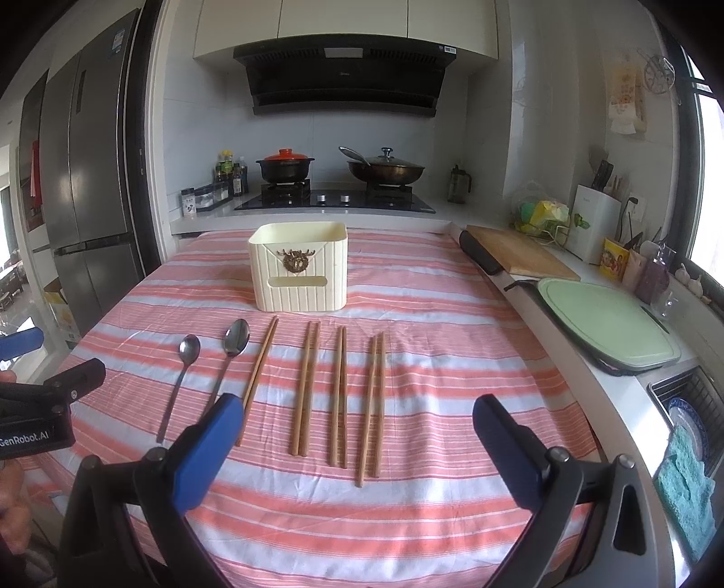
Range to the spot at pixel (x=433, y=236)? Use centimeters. 86.5 cm
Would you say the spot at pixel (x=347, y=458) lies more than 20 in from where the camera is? no
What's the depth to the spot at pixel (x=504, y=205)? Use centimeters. 88.4 cm
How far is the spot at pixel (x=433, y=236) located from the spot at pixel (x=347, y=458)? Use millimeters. 777 mm
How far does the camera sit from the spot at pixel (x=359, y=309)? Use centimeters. 47.7 cm
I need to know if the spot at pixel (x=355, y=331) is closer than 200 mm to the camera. no
